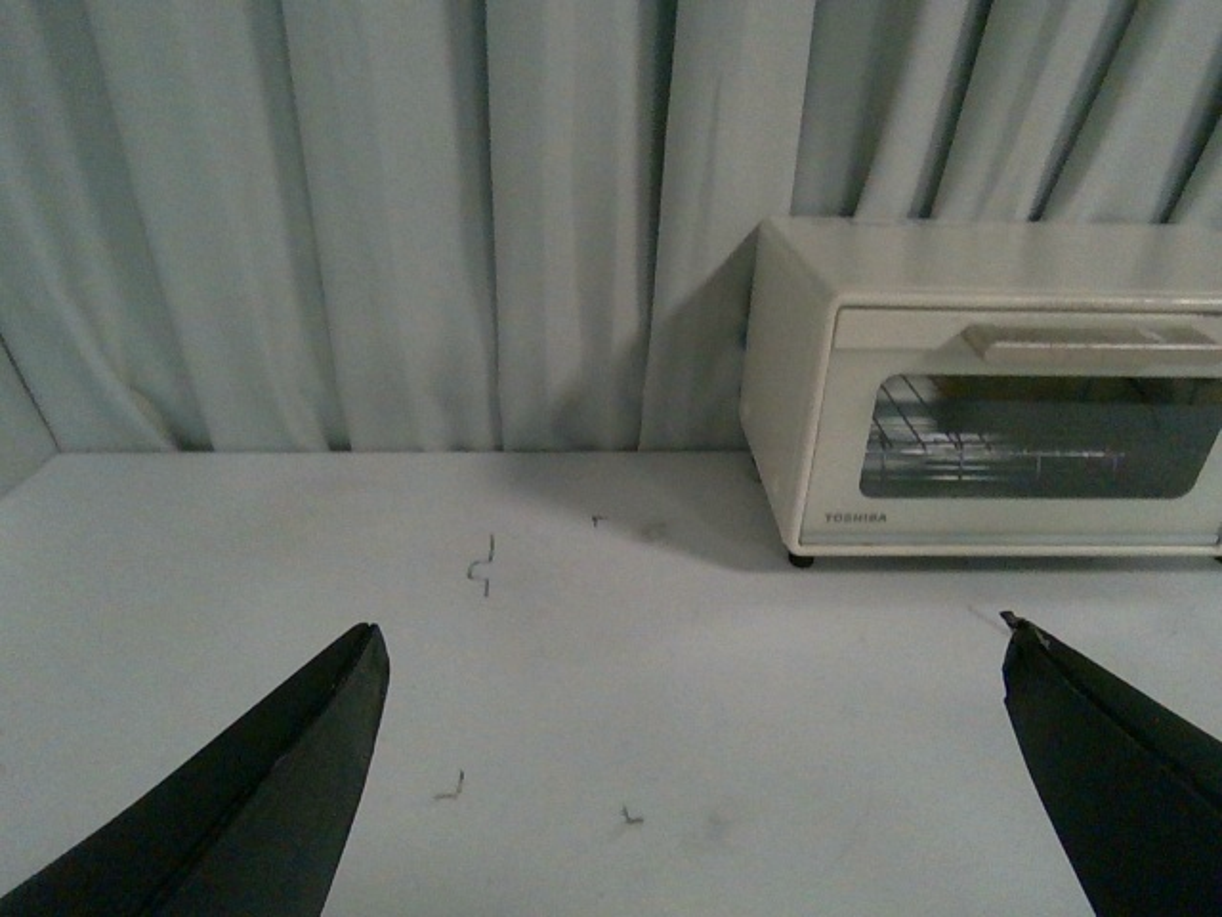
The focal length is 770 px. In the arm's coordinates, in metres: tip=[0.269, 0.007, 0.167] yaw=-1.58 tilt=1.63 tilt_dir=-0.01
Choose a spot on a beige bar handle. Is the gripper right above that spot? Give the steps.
Beige bar handle: pixel (1110, 344)
Spot straight below the gripper: below the image
Gap right in the image ≈ 0.266 m
Gap up in the image ≈ 0.317 m
Image right, in the arm's axes = (cos(yaw), sin(yaw)) = (cos(-1.58), sin(-1.58)) = (-0.009, -1.000)
Image up, in the arm's axes = (-sin(yaw), cos(yaw)) = (1.000, -0.009)
Move = gap right × image right + gap up × image up = 0.266 × (-0.009, -1.000) + 0.317 × (1.000, -0.009) = (0.315, -0.269) m
Goal = tip + move = (0.269, 0.007) + (0.315, -0.269) = (0.584, -0.262) m
Length of the move = √(0.315² + (-0.269)²) = 0.414 m
Lined up (within 0.02 m)? 0.414 ≥ 0.02, so no
